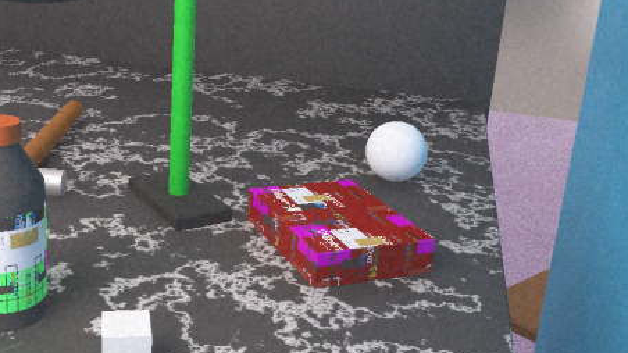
**Question:** Work out how far the ball seen at 396,150 is from the box seen at 339,232.
1. 0.213m
2. 0.379m
3. 0.120m
4. 0.067m
**Answer:** 1.

**Question:** ok so the ball seen at 396,150 and the bottle seen at 0,231, which one is further away from the camera in this shot
1. the bottle
2. the ball
**Answer:** 2.

**Question:** Does the spot at pixel 595,134 or the box seen at 339,232 sit farther from the camera?
1. the box seen at 339,232
2. the spot at pixel 595,134
**Answer:** 2.

**Question:** What's the distance to the spot at pixel 171,178 from the camera position?
1. 1.237m
2. 0.455m
3. 0.750m
**Answer:** 3.

**Question:** quick q: the spot at pixel 435,277 under 1m from the cam?
1. No
2. Yes
**Answer:** 2.

**Question:** How far into the scene is the spot at pixel 257,129, counting from the camera?
1. 0.634m
2. 1.036m
3. 2.766m
4. 1.693m
**Answer:** 2.

